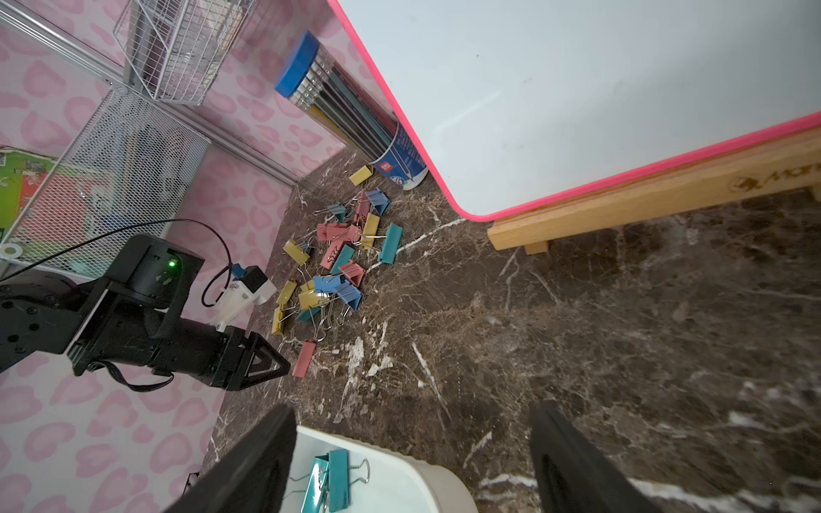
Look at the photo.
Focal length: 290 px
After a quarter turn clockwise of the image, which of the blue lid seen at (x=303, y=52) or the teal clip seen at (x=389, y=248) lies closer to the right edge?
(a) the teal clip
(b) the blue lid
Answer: (b)
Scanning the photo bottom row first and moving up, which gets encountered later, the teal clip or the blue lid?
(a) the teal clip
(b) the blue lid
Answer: (b)
